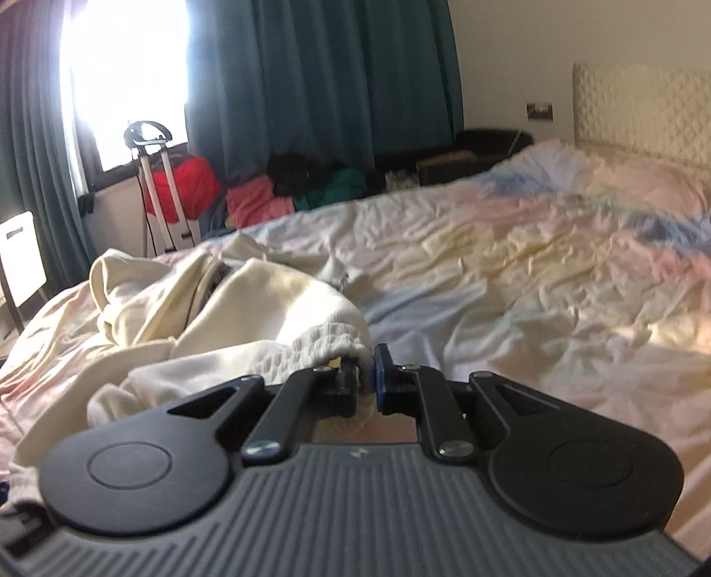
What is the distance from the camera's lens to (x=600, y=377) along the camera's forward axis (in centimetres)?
24.4

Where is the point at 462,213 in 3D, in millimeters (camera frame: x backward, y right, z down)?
(-692, 218, -141)

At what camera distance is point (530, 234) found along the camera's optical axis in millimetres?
565

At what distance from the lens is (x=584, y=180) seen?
719 millimetres

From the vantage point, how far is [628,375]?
0.772 feet

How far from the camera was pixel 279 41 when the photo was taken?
1.381 metres

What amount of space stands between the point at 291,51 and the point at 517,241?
1.564 meters

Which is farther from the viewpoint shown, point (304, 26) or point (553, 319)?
point (304, 26)

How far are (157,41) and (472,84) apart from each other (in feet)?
6.090

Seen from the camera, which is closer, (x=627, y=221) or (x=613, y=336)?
(x=613, y=336)

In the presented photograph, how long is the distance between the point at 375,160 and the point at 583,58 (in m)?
1.234

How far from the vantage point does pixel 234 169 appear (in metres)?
1.512

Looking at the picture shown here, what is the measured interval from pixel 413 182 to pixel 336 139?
0.495m

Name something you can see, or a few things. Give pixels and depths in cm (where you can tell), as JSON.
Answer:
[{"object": "wide bed", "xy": [510, 275], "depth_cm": 45.8}, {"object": "bright window", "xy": [124, 75]}, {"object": "red bag", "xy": [189, 187], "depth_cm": 127.3}, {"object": "cream garment", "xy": [213, 306]}]

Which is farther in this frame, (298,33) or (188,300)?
(298,33)

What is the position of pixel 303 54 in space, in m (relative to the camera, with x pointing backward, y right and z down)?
(-1.454, -0.313, -1.190)

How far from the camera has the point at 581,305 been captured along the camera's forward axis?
35.6cm

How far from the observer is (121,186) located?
1.428 meters
